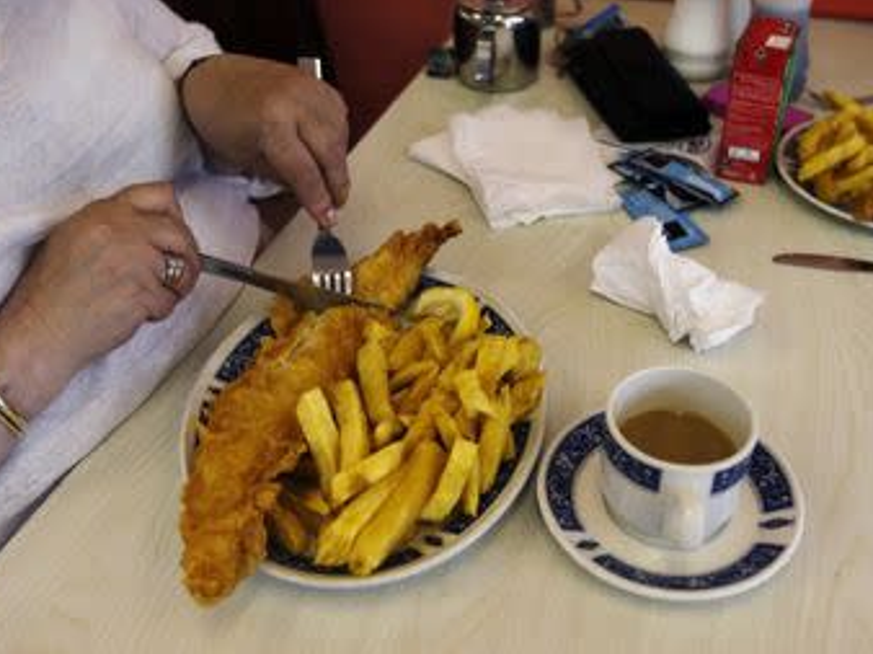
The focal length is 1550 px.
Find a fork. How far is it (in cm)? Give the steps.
Location: (326, 241)
Endpoints: (308, 58), (331, 290)
Size in the image = sqrt((331 - 308)^2 + (290 - 58)^2) = 233 px
Real size ≈ 16.1 cm
Distance = focal length * real size / size in the image = 1550 * 16.1 / 233 = 107.1 cm
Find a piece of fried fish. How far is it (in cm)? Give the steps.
Location: (272, 422)
Endpoints: (184, 580), (424, 226)
Size in the image = sqrt((424 - 184)^2 + (580 - 226)^2) = 428 px
Real size ≈ 24.0 cm
Distance = focal length * real size / size in the image = 1550 * 24.0 / 428 = 86.9 cm
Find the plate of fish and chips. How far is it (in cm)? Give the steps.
Location: (365, 445)
Endpoints: (184, 538), (538, 355)
Size in the image = sqrt((538 - 184)^2 + (538 - 355)^2) = 399 px
Real size ≈ 22.4 cm
Distance = focal length * real size / size in the image = 1550 * 22.4 / 399 = 87.0 cm
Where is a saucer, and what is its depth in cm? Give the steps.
Location: (649, 562)
Endpoints: (538, 500), (794, 549)
Size in the image = sqrt((794 - 538)^2 + (549 - 500)^2) = 261 px
Real size ≈ 14.3 cm
Distance = focal length * real size / size in the image = 1550 * 14.3 / 261 = 84.9 cm
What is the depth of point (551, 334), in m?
1.02
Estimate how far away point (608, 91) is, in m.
1.27
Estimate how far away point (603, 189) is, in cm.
115.0
